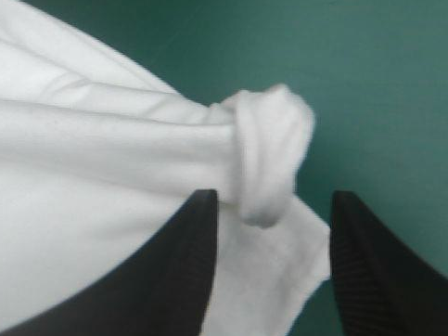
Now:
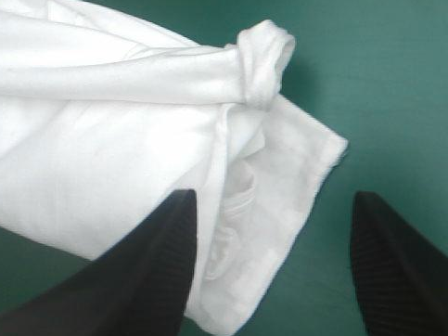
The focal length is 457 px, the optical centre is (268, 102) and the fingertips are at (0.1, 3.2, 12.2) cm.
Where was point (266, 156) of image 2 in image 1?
[234, 253]
